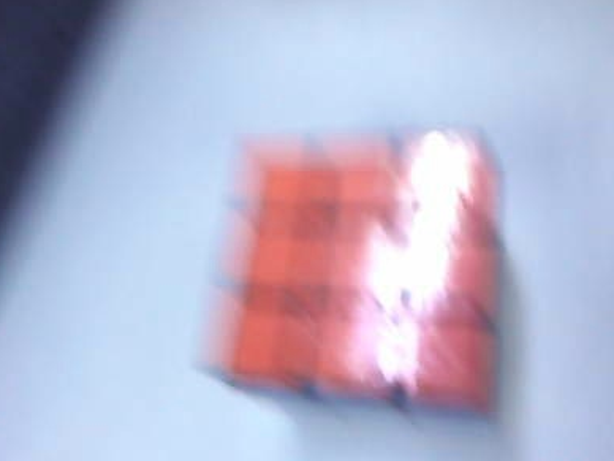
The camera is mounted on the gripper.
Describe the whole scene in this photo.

A blurry puzzle cube with a red-orange face divided into a grid of squares sits on a plain, pale surface. Strong light reflects off its right side, and a dark area fills the upper left corner.

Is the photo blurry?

Yes, the photo is blurry.

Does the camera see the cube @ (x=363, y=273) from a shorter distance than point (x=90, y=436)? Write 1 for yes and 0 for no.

1

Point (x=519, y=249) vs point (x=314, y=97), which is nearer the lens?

point (x=519, y=249)

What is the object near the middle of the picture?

a puzzle cube

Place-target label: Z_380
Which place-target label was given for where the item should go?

Z_380

